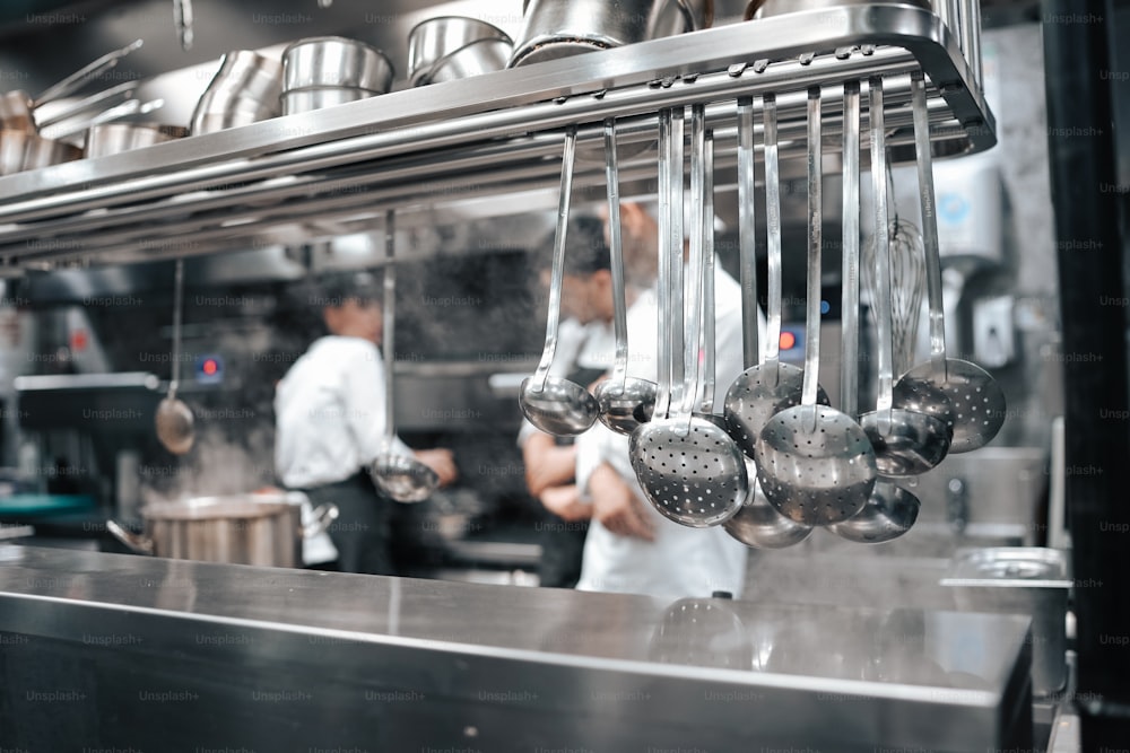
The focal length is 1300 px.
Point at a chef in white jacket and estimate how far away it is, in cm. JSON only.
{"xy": [617, 488], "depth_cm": 266.9}
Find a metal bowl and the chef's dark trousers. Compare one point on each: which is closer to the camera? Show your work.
Metal bowl: at (336, 64), depth ≈ 193.9 cm
Chef's dark trousers: at (358, 525), depth ≈ 369.7 cm
Compare the depths: 193.9 < 369.7
Answer: metal bowl
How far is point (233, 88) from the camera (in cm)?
204.8
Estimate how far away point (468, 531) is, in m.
3.992
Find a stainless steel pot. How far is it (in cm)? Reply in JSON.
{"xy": [226, 530], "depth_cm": 253.6}
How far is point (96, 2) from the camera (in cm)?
309.5
